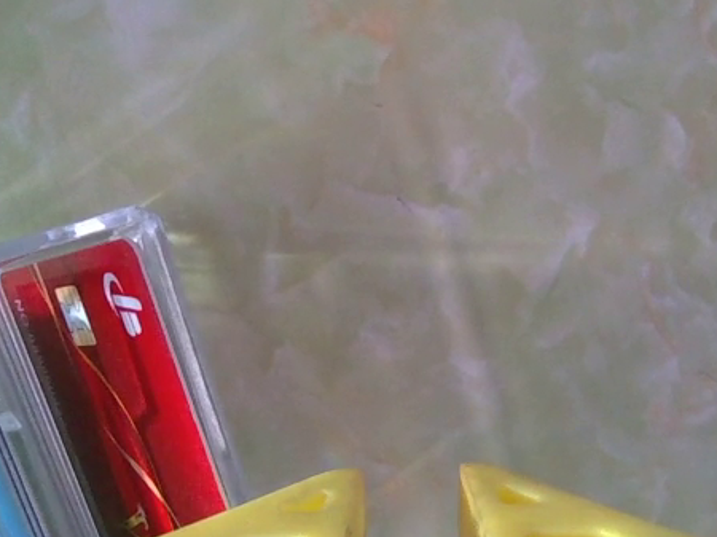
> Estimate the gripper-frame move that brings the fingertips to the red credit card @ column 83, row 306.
Left by 5.5 centimetres, up by 2.1 centimetres, forward by 2.0 centimetres
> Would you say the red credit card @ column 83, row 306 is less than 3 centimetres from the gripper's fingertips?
No
